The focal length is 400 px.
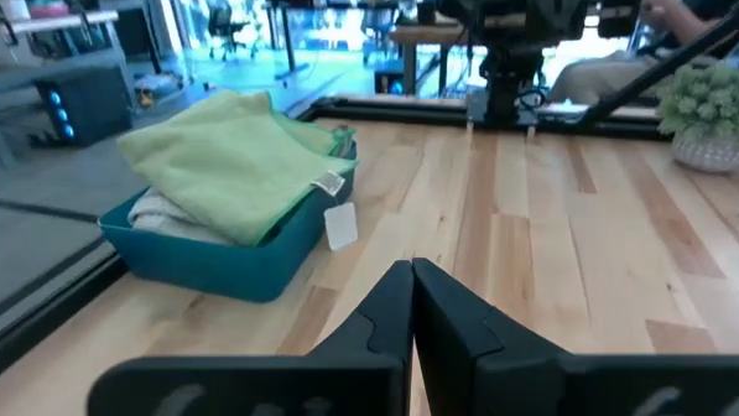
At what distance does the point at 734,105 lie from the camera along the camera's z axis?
51.1 cm

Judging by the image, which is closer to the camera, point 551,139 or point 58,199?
point 551,139

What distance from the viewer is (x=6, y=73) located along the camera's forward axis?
2.70m

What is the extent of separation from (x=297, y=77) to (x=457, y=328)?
4.53 m

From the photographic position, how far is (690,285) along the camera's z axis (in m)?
0.37

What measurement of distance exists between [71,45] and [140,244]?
3.88 metres

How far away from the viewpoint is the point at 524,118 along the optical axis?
0.72 m

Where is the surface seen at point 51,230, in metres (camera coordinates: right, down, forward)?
(-1.635, 0.118, 2.043)

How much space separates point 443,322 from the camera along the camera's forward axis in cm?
7.2

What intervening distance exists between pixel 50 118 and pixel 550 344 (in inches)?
150.10

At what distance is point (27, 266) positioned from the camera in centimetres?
178.1

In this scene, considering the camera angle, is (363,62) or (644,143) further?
(363,62)

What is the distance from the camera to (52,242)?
6.404ft

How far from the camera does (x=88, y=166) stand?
273.7 cm

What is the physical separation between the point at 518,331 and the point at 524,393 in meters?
0.02

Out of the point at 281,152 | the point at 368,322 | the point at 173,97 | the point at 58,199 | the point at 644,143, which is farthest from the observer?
the point at 173,97

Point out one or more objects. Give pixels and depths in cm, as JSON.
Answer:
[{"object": "pale towel", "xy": [170, 212], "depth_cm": 39.1}]

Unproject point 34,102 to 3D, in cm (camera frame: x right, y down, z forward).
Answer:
(-249.9, -78.8, 295.9)
